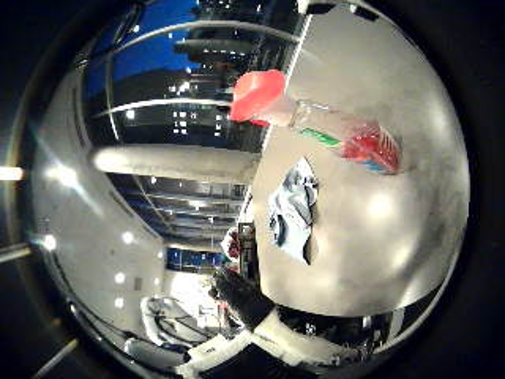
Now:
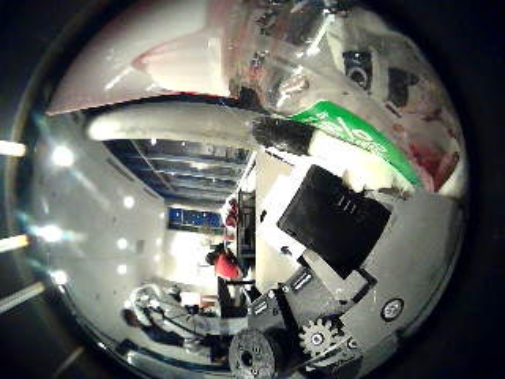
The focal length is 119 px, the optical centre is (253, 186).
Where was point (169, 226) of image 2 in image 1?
[168, 266]
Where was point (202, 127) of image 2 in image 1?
[201, 166]
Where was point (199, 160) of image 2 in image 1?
[198, 198]
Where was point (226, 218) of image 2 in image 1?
[228, 250]
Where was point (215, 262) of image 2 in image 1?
[218, 295]
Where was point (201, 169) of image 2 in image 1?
[199, 207]
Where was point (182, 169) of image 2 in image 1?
[181, 208]
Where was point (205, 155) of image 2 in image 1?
[203, 193]
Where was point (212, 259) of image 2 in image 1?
[214, 294]
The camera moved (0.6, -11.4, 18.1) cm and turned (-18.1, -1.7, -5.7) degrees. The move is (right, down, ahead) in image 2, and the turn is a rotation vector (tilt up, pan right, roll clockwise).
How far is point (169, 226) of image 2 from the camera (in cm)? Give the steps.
Match in image 1: (168, 266)
Lens distortion: too large to triangulate
Depth ≈ 526.7 cm
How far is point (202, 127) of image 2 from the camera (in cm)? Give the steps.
Match in image 1: (201, 166)
Lens distortion: too large to triangulate
Depth ≈ 142.5 cm
